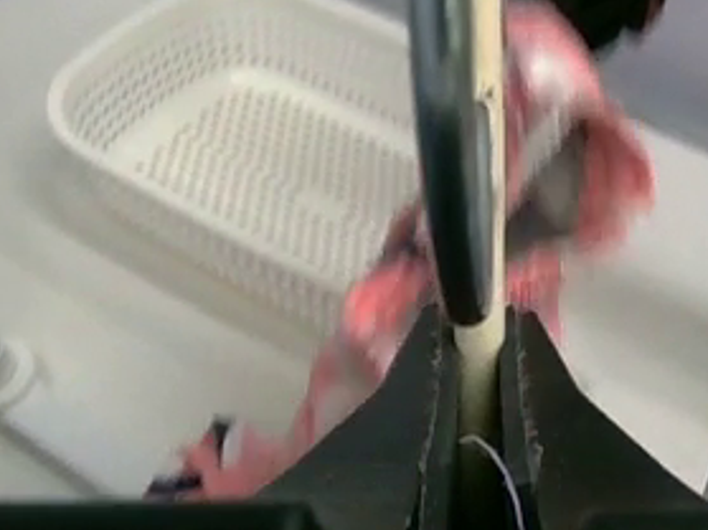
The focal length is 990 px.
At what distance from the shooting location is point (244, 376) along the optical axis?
0.662 meters

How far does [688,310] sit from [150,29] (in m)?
0.458

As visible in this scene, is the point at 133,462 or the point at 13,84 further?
the point at 13,84

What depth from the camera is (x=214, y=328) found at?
2.248ft

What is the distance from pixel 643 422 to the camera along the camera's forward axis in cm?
65.2

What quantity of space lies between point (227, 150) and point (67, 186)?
0.119 meters

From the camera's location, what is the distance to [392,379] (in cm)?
11.2

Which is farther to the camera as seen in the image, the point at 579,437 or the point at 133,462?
the point at 133,462

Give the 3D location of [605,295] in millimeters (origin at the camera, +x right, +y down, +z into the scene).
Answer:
(187, 23, 722)

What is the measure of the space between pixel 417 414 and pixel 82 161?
23.27 inches

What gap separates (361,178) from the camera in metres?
0.781

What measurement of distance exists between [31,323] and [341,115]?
0.949 feet

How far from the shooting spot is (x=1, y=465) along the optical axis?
24.14 inches

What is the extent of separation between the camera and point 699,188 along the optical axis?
2.644 ft

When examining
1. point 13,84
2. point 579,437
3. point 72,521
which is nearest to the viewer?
point 72,521

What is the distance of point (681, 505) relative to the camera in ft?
0.250

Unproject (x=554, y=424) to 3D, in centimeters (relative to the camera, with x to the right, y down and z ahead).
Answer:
(2.0, 1.6, 9.6)

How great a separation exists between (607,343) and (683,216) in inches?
6.21

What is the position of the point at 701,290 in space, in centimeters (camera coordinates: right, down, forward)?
(26.6, 2.0, 73.2)

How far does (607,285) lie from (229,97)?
34.5 cm

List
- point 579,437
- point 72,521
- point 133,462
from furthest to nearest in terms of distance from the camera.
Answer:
point 133,462, point 579,437, point 72,521

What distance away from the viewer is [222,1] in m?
0.800

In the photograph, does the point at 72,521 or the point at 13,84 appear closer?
the point at 72,521
